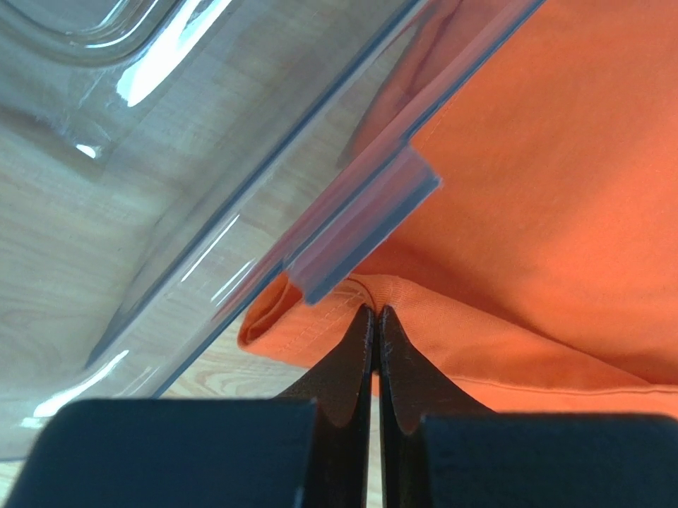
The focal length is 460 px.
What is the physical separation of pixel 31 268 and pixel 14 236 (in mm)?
14

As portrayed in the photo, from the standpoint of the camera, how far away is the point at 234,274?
7.72 inches

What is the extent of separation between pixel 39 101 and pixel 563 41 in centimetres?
18.7

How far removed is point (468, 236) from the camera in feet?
0.651

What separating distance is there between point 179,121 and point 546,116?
141mm

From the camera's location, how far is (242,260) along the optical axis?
19.4 cm

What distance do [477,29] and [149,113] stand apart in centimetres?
11.9

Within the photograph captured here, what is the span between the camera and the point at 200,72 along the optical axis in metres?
0.161

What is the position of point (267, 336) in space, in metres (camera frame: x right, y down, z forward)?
(-0.029, 0.033, 0.189)

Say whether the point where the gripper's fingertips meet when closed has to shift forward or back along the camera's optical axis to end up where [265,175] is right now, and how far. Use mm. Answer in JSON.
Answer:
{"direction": "forward", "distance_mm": 30}

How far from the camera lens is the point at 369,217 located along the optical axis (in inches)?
3.43

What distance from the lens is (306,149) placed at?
0.576 feet

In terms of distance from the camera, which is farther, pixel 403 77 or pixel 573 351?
pixel 573 351

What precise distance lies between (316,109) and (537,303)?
0.139 m

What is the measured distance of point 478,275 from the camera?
207 millimetres

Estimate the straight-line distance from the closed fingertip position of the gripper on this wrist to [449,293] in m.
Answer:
0.074

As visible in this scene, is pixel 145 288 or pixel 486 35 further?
pixel 145 288

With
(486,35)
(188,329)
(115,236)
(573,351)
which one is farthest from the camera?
(573,351)

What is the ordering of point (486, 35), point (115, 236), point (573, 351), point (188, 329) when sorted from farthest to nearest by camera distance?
point (573, 351) → point (188, 329) → point (115, 236) → point (486, 35)

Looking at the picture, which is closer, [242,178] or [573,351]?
[242,178]

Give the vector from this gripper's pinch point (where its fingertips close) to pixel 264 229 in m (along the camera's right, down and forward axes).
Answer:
(-0.042, -0.030, 0.040)

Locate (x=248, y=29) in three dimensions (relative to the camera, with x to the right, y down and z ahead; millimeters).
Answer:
(-30, -75, 157)

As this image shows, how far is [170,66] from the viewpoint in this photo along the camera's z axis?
0.160 m

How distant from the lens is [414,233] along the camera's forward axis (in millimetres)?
196

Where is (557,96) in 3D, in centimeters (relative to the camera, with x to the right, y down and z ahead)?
(8.7, -6.3, 17.5)

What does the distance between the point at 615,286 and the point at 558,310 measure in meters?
0.031

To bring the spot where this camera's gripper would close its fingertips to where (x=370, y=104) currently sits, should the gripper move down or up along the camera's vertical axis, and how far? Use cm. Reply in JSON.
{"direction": "up", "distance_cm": 7.6}
